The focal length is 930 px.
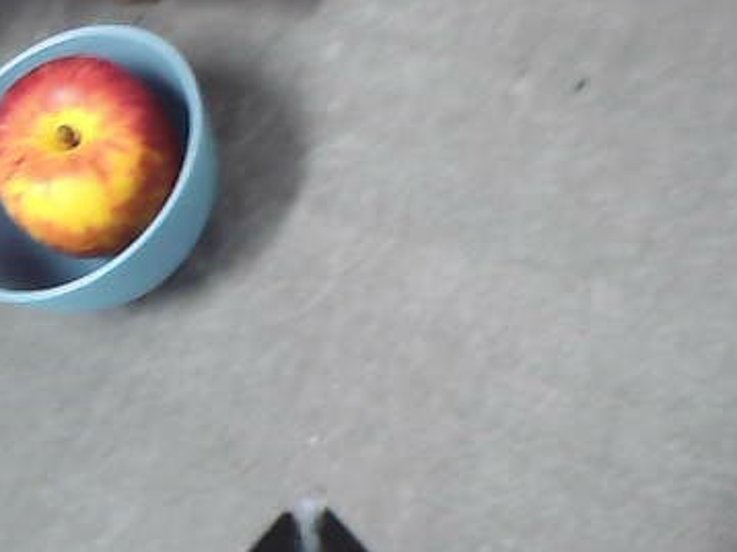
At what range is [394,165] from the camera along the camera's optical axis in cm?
38.2

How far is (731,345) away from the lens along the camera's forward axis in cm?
31.7

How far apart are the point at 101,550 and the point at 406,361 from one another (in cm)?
13.8

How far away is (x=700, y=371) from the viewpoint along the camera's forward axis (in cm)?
31.6

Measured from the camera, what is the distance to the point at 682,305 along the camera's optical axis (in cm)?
32.6

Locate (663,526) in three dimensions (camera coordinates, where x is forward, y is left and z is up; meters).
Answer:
(0.298, -0.094, -0.080)

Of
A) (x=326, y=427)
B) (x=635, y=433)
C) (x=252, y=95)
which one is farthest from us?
(x=252, y=95)

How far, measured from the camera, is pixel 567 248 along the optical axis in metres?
0.347

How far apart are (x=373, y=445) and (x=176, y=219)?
11.2 centimetres

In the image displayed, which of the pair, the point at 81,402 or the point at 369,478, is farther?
the point at 81,402

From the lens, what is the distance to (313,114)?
15.89 inches

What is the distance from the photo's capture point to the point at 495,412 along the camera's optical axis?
32.8cm

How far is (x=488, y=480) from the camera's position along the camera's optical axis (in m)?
0.318

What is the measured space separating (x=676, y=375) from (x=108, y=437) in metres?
0.216

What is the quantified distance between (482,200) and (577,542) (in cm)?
13.3

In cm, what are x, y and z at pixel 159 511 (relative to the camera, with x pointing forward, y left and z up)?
(34.6, 8.0, -9.0)

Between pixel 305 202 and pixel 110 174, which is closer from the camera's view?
pixel 110 174

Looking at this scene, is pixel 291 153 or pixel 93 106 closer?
pixel 93 106

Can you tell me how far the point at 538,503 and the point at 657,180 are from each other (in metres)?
0.126

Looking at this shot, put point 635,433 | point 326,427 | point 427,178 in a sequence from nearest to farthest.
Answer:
point 635,433 < point 326,427 < point 427,178

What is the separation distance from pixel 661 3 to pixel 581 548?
0.213 m

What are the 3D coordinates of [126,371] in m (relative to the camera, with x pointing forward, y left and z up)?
(0.376, 0.100, -0.039)

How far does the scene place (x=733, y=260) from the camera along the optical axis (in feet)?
1.078
